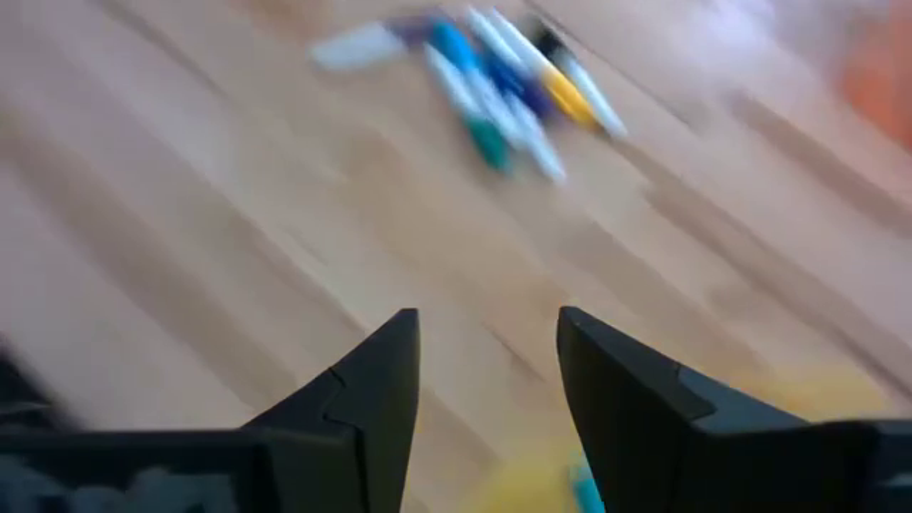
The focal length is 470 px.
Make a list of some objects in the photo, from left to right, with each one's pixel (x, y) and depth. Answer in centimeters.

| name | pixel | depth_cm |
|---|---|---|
| marker pen | [368, 44] | 29.2 |
| marker pen | [448, 39] | 28.5 |
| marker pen | [486, 137] | 27.3 |
| teal plastic object | [492, 147] | 27.2 |
| marker pen | [506, 70] | 27.9 |
| marker pen | [549, 43] | 28.5 |
| marker pen | [565, 93] | 27.7 |
| yellow object | [566, 96] | 27.8 |

